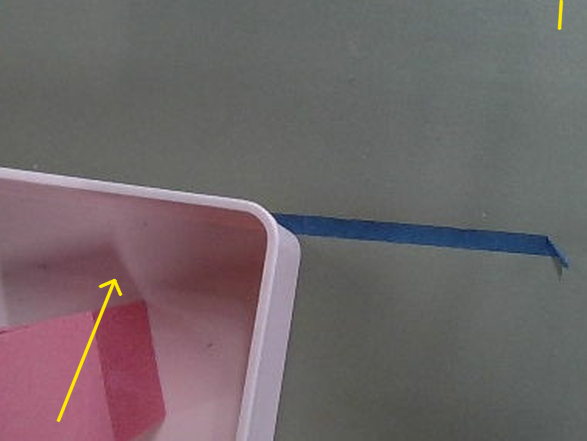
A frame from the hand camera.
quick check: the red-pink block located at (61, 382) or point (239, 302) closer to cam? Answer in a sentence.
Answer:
Of the red-pink block located at (61, 382) and point (239, 302), nearest the camera position is the red-pink block located at (61, 382).
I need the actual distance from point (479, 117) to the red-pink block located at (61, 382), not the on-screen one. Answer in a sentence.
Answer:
The vector from point (479, 117) to the red-pink block located at (61, 382) has a length of 23.1 centimeters.
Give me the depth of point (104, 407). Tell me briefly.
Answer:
From the lens, point (104, 407) is about 31.9 centimeters away.
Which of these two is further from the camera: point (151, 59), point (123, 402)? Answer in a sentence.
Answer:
Checking point (151, 59) against point (123, 402), the farther from the camera turns out to be point (151, 59).
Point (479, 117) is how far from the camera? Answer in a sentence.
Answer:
The estimated depth of point (479, 117) from the camera is 35.3 centimeters.
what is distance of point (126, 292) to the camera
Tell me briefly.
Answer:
Point (126, 292) is at a depth of 38.3 centimeters.
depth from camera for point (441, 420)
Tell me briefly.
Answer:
Point (441, 420) sits 35.2 centimeters from the camera.
